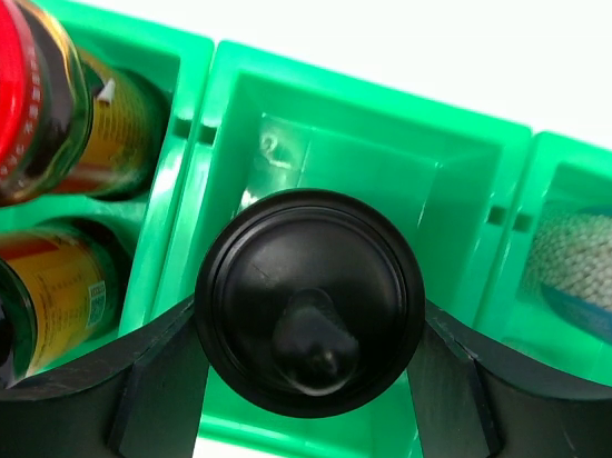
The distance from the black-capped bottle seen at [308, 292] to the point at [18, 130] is 8.0 cm.
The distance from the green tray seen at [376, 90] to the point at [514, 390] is 12.2 cm.
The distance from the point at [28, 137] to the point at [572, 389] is 12.7 cm.
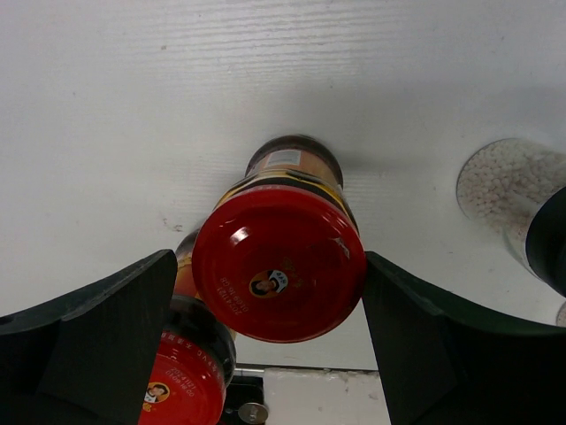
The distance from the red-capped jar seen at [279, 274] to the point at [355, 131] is 14.4 cm.
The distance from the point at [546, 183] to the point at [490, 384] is 14.8 cm.
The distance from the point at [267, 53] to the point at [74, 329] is 19.8 cm.
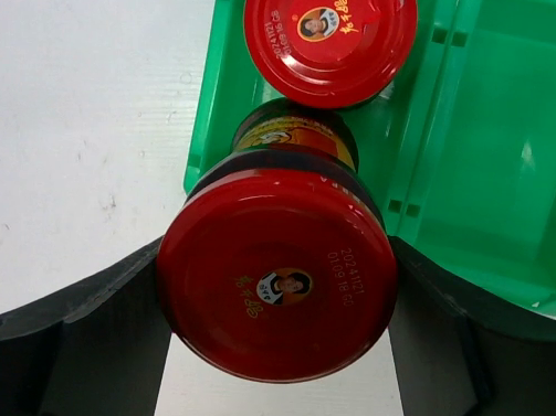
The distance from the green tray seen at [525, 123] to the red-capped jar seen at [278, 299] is 24.5 cm.
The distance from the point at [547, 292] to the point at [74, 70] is 35.8 cm.
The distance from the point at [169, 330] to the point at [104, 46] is 25.7 cm.
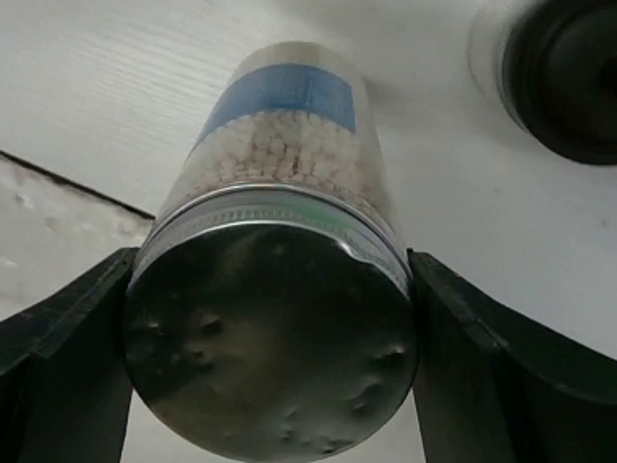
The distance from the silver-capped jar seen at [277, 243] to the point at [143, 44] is 24.6 cm.
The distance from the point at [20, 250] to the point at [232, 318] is 30.2 cm.
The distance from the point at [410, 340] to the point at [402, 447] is 29.4 cm.
